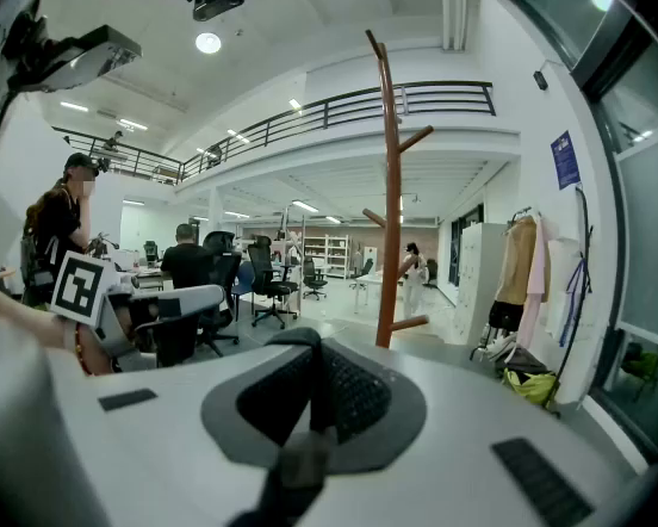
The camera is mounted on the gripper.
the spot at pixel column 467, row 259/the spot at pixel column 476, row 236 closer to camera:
the spot at pixel column 476, row 236
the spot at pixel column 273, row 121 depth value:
3.05 m
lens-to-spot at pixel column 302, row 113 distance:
2.82 m
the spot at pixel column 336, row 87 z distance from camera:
2.53 m
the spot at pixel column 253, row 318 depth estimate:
2.50 m
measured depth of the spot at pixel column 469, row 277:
2.46 m
